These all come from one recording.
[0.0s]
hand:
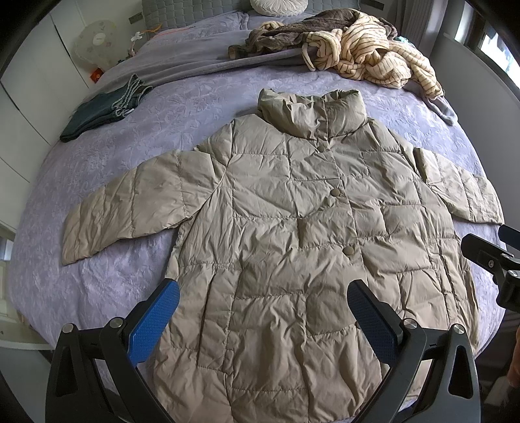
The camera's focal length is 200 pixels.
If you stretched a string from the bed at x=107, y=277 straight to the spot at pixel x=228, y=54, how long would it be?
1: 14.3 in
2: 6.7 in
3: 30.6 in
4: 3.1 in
3: 30.6 in
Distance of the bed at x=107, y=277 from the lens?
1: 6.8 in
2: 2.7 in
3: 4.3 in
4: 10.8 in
4: 10.8 in
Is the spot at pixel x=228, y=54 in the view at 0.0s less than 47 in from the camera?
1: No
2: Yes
2: Yes
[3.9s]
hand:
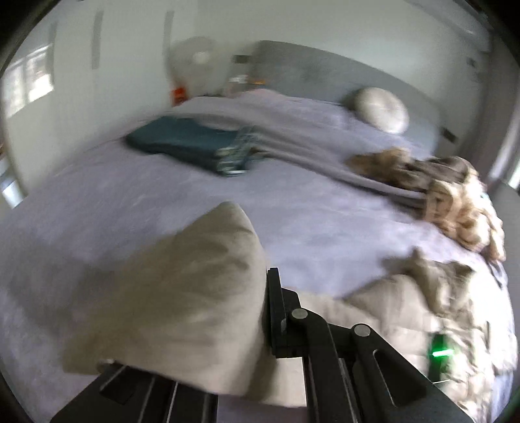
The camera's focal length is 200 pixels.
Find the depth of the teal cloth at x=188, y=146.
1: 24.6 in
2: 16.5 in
2: 16.5 in
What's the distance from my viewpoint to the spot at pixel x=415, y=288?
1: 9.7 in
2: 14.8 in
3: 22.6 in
1: 9.7 in
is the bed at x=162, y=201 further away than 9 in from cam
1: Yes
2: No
1: Yes
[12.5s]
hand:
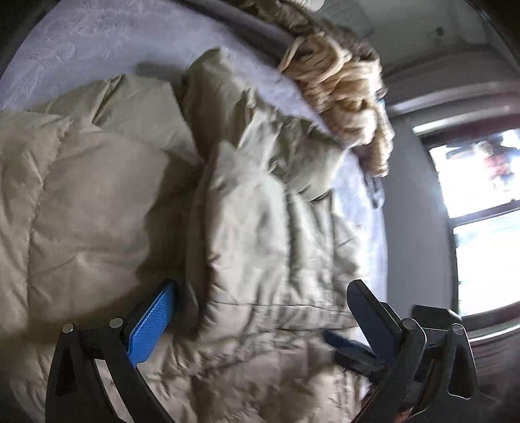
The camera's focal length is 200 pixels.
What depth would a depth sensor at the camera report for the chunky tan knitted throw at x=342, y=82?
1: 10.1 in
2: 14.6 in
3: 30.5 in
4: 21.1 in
2: 14.6 in
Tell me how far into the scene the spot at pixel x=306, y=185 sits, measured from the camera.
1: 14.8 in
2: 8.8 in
2: 8.8 in
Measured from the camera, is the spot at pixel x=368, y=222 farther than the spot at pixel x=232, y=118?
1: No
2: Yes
2: Yes
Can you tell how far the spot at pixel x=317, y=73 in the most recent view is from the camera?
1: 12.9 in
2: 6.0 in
1: 12.9 in
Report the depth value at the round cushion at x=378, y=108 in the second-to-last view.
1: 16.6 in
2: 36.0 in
2: 36.0 in
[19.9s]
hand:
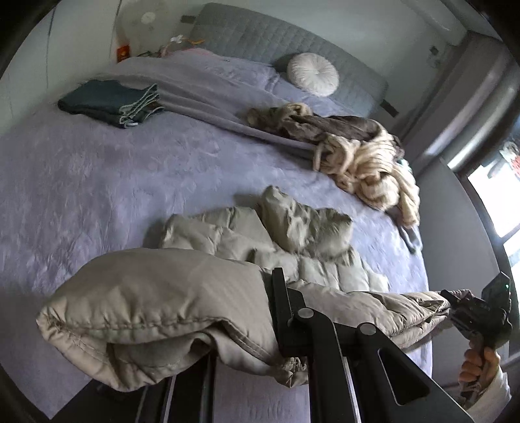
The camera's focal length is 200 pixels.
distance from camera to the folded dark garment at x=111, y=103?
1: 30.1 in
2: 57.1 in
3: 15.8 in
3: 15.8 in
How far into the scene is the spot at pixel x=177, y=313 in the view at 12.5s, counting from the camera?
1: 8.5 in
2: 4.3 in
2: 4.3 in
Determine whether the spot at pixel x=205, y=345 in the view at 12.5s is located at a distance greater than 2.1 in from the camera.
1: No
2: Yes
2: Yes
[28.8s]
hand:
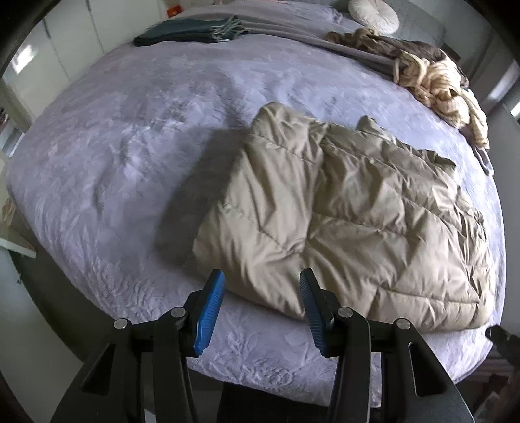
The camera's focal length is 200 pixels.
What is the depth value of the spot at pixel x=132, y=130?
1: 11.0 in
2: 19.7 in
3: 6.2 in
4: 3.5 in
1: 11.0 in
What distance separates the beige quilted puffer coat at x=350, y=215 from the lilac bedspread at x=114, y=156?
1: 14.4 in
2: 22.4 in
1: 14.4 in
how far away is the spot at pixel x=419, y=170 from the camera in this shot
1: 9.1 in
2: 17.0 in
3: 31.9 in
1: 9.1 in
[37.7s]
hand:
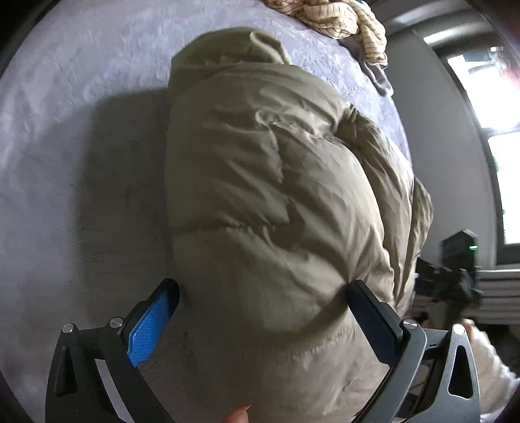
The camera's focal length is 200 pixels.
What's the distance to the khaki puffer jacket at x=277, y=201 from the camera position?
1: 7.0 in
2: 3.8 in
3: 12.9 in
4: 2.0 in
2: 3.8 in
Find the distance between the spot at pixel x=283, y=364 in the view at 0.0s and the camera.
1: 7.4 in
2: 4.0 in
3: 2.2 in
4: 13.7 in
1: 7.4 in
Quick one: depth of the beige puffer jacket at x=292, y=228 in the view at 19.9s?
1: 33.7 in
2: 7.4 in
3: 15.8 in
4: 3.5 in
3: 15.8 in
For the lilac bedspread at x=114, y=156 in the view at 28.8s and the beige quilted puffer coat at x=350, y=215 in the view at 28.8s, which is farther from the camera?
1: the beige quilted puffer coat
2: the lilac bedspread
2: the lilac bedspread
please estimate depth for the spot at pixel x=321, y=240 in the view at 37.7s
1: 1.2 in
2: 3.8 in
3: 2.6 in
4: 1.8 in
2: 3.8 in
